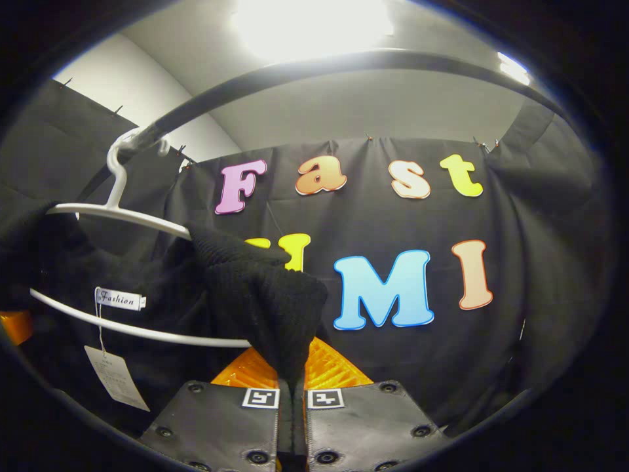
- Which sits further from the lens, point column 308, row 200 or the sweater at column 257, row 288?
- point column 308, row 200
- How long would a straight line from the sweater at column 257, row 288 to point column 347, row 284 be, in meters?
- 0.608 m
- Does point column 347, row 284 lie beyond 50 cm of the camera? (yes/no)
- yes
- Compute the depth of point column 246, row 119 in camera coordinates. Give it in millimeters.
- 2092 mm
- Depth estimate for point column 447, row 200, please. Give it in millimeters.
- 724 mm
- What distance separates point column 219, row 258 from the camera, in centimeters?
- 12.2 cm
